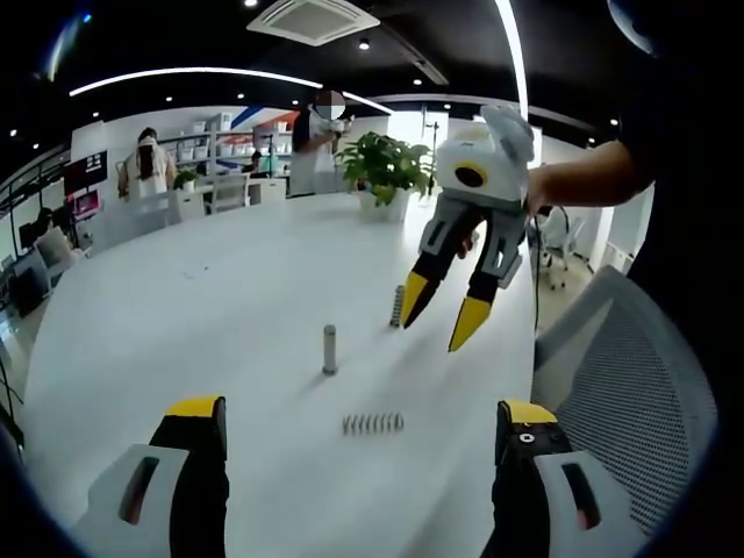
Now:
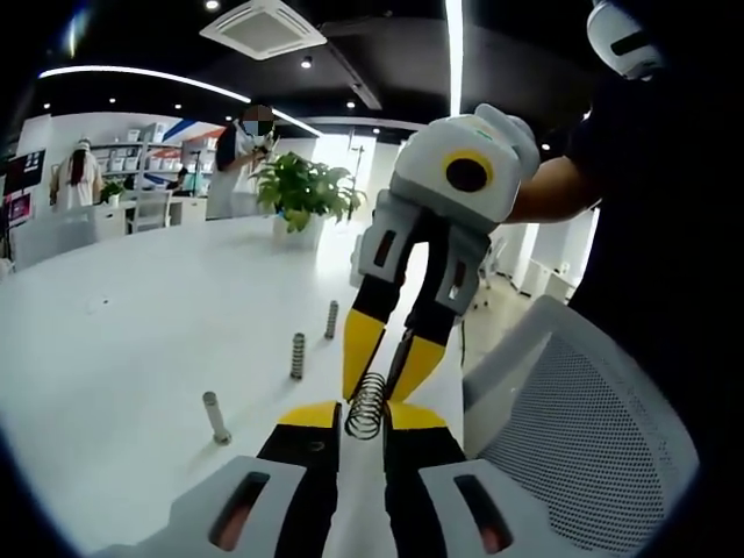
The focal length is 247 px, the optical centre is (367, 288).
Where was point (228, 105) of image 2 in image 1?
[293, 90]
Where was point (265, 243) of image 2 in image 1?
[353, 216]
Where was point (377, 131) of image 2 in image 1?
[448, 107]
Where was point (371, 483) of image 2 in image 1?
[453, 413]
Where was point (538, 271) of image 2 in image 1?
[614, 255]
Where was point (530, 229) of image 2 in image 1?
[606, 212]
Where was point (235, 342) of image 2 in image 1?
[338, 297]
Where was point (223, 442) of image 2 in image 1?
[331, 373]
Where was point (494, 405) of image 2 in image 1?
[560, 364]
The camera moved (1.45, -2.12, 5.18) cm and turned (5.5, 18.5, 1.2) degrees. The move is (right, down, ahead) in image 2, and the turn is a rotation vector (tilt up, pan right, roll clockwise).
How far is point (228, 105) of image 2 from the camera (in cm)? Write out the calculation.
Match in image 1: (293, 90)
Lens distortion: too large to triangulate
Depth ≈ 334.1 cm
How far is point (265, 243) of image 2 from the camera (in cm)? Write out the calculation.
Match in image 1: (353, 216)
Lens distortion: too large to triangulate
Depth ≈ 79.5 cm
